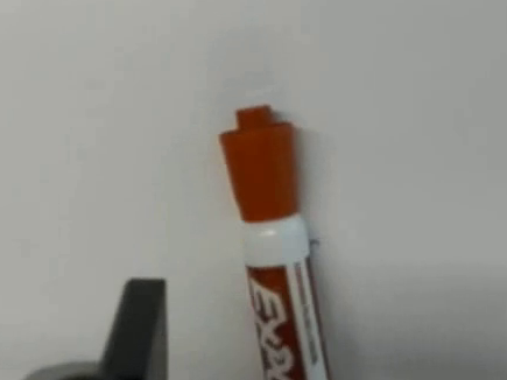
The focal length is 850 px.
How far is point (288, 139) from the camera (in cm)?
21.1
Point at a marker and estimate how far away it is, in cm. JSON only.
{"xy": [259, 142], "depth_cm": 20.8}
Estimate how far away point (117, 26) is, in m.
0.222
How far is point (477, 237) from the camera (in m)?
0.232
